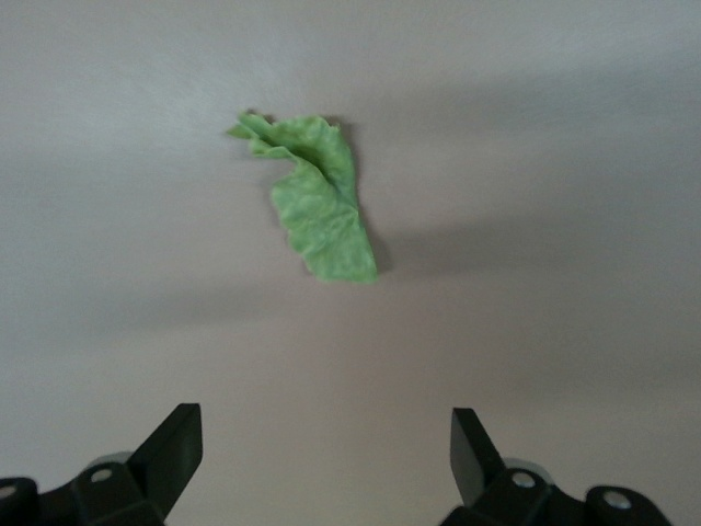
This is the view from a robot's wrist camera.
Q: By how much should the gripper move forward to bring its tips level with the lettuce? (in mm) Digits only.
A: 140
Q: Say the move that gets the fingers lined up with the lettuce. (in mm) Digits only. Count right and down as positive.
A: [-14, -99]
